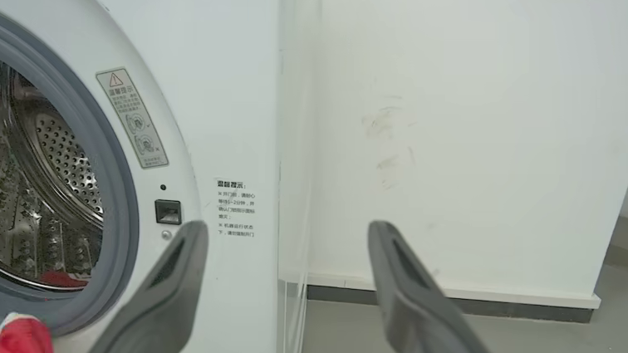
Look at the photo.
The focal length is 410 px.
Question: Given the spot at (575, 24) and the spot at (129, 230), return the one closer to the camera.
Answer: the spot at (129, 230)

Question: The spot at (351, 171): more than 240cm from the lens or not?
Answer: no

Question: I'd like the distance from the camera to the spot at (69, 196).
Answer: 77.8cm

